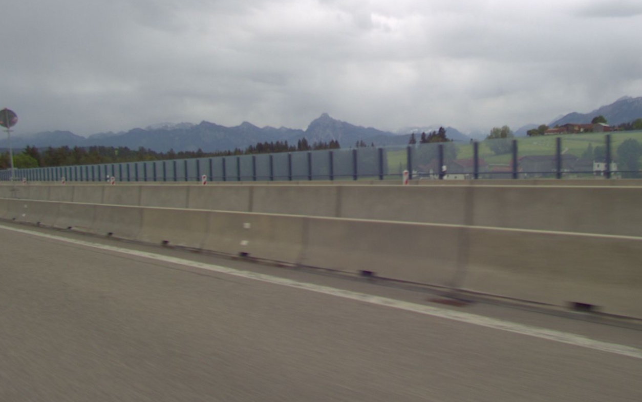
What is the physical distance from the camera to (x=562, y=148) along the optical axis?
2047 centimetres

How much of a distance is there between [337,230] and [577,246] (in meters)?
3.67

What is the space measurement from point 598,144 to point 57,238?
19071 mm

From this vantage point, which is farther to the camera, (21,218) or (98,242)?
(21,218)

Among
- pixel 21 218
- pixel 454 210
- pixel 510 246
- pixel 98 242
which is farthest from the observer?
pixel 21 218

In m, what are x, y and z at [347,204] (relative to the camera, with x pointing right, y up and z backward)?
(0.54, -0.07, -10.06)

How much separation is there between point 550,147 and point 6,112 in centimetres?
2301

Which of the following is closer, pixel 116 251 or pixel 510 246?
pixel 510 246

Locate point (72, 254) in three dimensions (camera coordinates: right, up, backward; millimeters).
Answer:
(-5073, -1040, -11220)

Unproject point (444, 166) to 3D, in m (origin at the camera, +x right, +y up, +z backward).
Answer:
(5.77, 1.55, -23.33)

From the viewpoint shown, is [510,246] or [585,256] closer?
[585,256]

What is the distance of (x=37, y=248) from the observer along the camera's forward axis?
12.5 meters

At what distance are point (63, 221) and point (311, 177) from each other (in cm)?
1717

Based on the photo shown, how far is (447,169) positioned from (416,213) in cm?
1532

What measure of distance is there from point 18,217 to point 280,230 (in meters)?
15.6

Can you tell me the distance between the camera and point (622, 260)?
490 cm

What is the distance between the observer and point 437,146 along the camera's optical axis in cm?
2489

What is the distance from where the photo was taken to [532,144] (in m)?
21.4

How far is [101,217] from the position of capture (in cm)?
1466

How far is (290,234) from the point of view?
28.5 ft

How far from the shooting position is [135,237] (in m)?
12.7

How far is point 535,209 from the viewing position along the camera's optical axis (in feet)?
23.7

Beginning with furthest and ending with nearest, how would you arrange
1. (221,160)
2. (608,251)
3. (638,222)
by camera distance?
(221,160) > (638,222) > (608,251)
